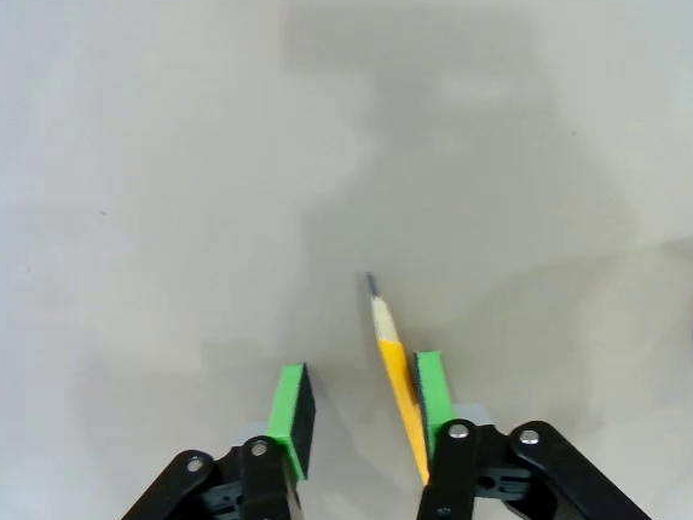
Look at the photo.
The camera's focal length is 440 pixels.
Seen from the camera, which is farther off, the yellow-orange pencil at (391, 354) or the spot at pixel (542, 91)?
The yellow-orange pencil at (391, 354).

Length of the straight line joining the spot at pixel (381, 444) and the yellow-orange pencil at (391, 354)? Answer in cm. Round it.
5 cm.

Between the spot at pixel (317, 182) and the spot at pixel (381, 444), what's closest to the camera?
The spot at pixel (317, 182).

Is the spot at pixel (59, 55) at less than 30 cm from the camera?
Yes.

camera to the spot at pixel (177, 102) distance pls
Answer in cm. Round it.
14 cm.

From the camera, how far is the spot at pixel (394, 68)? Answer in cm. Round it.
13 cm.

